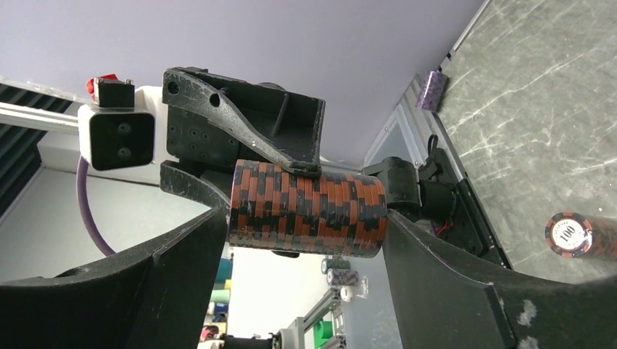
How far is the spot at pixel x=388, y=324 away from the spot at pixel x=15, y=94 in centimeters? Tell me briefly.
Looks like 317cm.
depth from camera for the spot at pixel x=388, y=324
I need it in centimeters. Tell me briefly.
Depth: 62cm.
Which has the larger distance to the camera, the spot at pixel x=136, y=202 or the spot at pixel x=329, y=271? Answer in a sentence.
I think the spot at pixel x=136, y=202.
